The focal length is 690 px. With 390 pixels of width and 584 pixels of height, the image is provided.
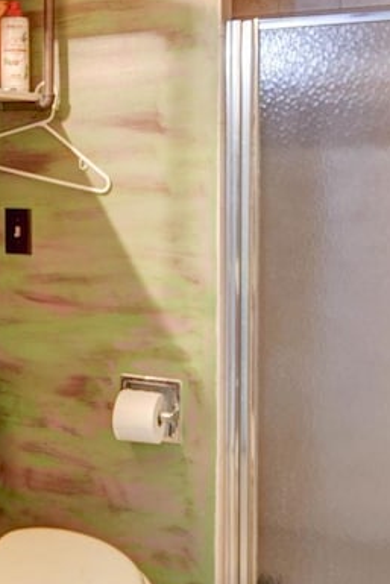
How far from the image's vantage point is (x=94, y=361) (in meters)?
1.84

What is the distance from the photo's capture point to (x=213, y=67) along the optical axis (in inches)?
63.7

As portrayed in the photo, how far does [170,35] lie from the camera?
162cm

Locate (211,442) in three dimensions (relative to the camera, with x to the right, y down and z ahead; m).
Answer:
(0.03, 0.36, 1.81)

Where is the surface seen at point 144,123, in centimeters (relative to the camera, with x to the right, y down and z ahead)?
(-12, -42, 168)

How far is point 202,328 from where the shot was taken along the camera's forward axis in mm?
1753

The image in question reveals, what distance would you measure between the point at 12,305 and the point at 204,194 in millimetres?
613

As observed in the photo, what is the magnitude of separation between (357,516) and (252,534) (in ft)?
0.87

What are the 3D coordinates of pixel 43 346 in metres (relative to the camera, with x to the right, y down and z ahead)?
(-0.41, 0.14, 1.87)

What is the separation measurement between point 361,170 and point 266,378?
575mm

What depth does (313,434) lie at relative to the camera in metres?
1.87

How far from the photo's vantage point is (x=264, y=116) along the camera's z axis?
1721 mm

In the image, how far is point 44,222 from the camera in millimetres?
1795

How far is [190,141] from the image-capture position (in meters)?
1.67

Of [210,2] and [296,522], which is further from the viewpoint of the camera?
[296,522]

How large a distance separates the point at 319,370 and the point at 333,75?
2.40 ft

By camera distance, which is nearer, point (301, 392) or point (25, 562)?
point (25, 562)

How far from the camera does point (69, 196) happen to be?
1.77 meters

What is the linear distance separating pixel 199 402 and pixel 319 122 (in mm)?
752

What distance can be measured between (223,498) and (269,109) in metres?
0.99

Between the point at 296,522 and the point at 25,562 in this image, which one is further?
the point at 296,522
